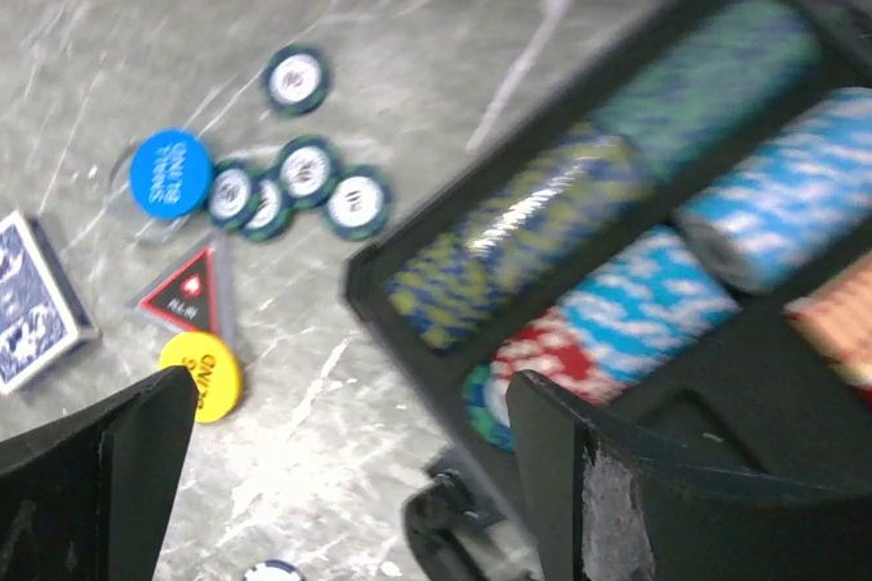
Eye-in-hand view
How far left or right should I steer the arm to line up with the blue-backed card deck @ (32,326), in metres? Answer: 0.193 metres to the left
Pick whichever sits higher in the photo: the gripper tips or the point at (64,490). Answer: The gripper tips
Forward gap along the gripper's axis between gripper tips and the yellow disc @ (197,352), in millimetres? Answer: 97 millimetres
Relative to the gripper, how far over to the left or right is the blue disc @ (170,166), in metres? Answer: 0.106 metres to the left
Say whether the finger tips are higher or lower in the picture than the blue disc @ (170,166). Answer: Lower
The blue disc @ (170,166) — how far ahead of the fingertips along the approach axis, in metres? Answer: 0.181 metres
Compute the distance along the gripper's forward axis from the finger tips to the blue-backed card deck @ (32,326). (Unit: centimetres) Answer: 12.2 centimetres
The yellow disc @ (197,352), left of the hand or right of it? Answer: Left
